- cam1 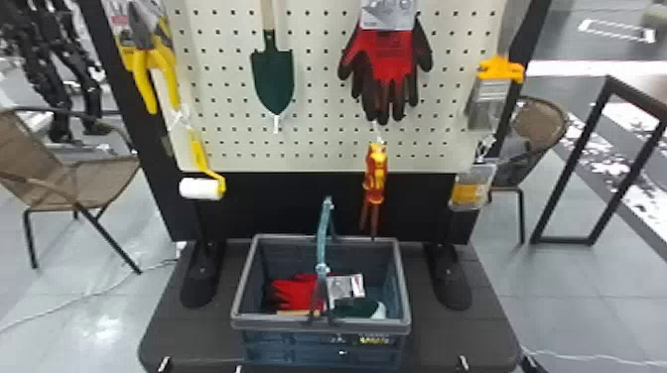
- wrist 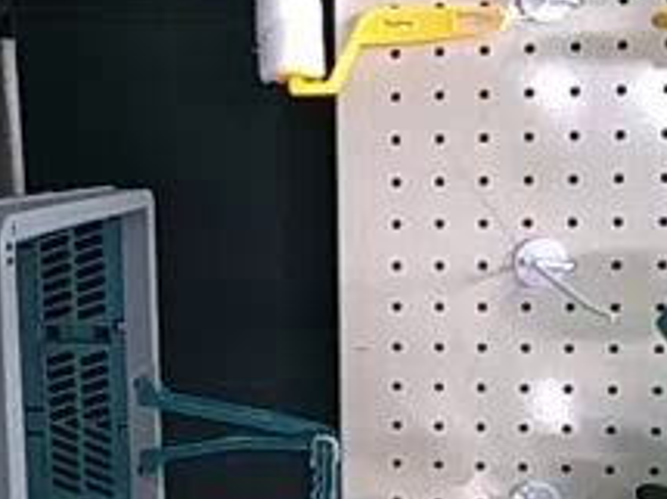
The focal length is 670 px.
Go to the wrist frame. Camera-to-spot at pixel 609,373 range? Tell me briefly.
Somewhere near 49.5 cm.
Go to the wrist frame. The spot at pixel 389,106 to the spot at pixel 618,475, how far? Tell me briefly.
Around 30.3 cm, point to point.
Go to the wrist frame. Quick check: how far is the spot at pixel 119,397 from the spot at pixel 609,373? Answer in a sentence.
It's about 33.1 cm.
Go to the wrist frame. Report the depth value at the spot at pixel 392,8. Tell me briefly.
About 44.5 cm from the camera.
